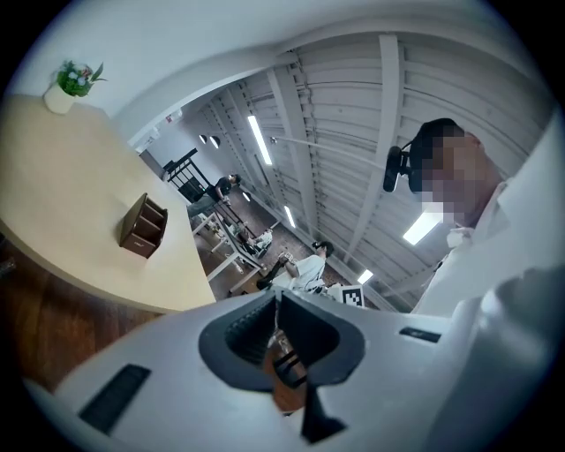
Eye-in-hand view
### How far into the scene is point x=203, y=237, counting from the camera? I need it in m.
approximately 3.015 metres

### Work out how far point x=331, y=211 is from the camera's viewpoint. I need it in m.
approximately 3.550 metres

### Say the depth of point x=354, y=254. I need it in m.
approximately 4.007 metres

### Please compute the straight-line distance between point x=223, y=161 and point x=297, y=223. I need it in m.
approximately 4.266 metres

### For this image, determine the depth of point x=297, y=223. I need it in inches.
approximately 199.5 inches

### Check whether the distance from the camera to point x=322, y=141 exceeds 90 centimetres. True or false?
true

